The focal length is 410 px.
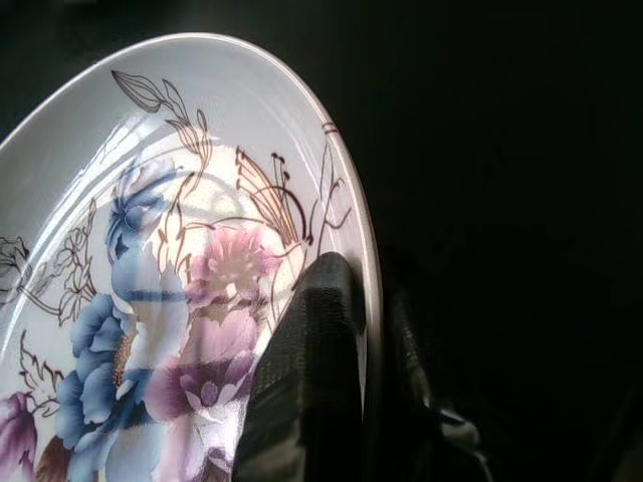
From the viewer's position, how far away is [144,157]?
0.543ft

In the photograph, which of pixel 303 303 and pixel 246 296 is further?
pixel 246 296

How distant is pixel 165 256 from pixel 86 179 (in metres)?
0.062

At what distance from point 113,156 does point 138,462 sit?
11.8cm

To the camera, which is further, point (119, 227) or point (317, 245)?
point (119, 227)

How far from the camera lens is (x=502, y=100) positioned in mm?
179

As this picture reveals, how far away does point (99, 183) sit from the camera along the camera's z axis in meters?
0.172

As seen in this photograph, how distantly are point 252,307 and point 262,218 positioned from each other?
28 mm

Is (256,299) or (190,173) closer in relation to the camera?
(256,299)

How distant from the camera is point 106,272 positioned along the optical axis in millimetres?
157

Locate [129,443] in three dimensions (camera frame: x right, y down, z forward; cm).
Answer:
(-5.9, 6.3, 12.4)

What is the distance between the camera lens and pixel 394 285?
0.253 feet

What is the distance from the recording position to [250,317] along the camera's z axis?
0.396ft

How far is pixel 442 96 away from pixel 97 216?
16.1 centimetres

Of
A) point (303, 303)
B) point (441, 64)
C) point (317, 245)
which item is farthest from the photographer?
point (441, 64)

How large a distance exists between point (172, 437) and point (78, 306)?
0.071 m

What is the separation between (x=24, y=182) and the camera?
17.3 cm

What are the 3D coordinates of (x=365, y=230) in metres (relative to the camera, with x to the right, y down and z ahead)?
(0.009, -0.001, 0.084)

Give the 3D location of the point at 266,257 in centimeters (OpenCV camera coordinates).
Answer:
(-1.7, 0.6, 12.4)

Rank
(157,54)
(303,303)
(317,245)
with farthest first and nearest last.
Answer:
(157,54) → (317,245) → (303,303)

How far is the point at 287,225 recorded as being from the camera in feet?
0.399

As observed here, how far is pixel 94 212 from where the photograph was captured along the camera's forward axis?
17.0 centimetres

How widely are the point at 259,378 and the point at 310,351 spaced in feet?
0.035
